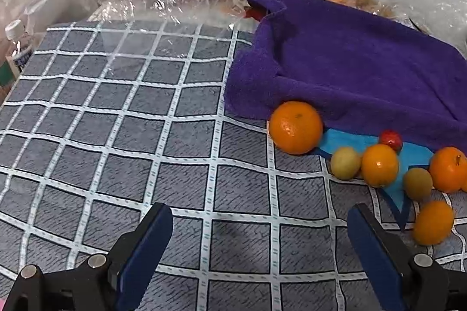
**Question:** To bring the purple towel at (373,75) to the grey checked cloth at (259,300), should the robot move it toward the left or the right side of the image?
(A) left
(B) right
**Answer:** (A)

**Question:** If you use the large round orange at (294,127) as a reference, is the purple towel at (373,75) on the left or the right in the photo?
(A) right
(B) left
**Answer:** (A)

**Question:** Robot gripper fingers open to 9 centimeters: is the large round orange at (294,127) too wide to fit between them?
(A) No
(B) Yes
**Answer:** (A)

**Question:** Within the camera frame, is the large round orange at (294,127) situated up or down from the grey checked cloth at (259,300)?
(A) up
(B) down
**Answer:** (A)

